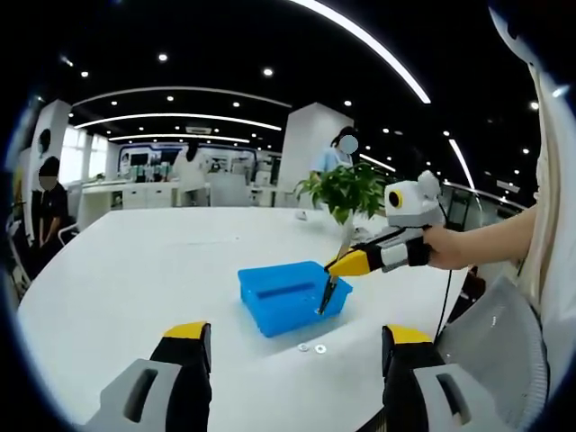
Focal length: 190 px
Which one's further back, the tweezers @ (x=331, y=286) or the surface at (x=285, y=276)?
The surface at (x=285, y=276)
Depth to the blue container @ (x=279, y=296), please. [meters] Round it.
0.34 m
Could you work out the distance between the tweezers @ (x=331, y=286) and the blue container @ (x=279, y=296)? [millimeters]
146 mm
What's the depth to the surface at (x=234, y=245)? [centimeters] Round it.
56 cm
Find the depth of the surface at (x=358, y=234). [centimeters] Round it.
81 cm
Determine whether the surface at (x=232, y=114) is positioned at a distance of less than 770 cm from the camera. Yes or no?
Yes
